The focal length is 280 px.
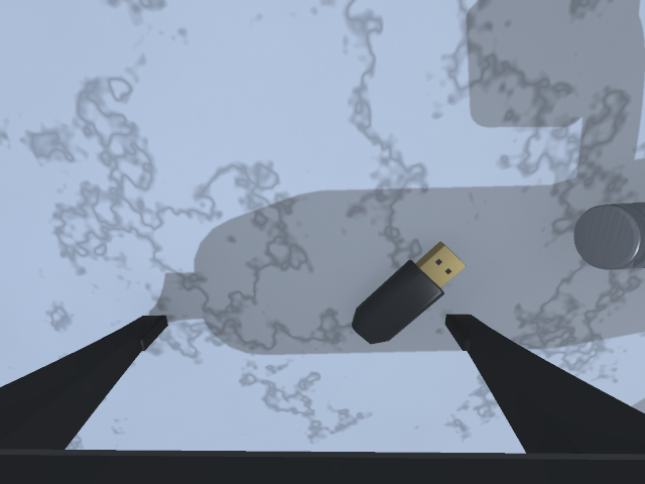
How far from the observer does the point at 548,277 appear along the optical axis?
10.9 centimetres

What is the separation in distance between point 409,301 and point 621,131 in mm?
89

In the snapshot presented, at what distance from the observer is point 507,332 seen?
0.117 meters

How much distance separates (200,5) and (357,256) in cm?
9.1

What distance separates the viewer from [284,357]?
12.0cm

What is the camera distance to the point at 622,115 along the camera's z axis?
0.091 metres

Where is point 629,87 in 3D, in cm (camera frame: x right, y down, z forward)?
(9.6, -4.9, 8.8)

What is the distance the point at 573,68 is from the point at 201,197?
12.6 cm

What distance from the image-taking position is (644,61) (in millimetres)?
86

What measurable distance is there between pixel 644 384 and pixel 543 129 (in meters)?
0.128

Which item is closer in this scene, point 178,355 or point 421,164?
point 421,164

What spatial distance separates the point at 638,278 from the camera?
0.359 feet

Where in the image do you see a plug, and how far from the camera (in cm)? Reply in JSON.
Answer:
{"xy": [405, 294], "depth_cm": 10.1}

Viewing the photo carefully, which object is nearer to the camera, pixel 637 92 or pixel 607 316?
pixel 637 92

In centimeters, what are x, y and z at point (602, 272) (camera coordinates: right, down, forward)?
(10.8, 1.2, 10.8)

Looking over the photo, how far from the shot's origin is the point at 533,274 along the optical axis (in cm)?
10.8

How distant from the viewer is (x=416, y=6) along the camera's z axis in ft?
0.267
